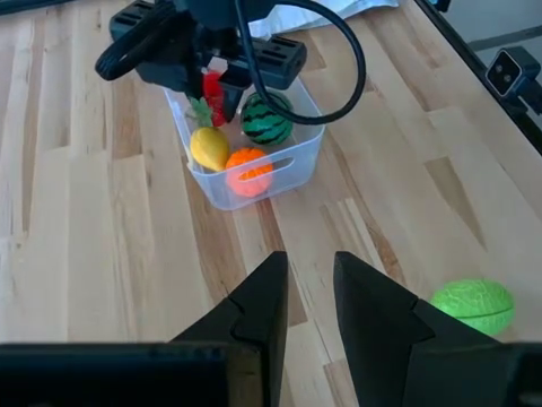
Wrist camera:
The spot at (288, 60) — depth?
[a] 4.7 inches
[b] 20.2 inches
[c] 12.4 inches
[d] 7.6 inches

c

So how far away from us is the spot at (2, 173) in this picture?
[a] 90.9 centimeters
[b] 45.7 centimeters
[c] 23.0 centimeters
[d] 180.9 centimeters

b

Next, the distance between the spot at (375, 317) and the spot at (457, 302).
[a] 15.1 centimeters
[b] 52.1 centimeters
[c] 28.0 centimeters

c

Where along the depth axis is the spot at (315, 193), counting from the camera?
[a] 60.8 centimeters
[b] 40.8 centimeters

b

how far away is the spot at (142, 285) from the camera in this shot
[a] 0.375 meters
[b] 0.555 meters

a

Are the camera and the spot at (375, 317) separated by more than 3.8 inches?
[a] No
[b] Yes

a

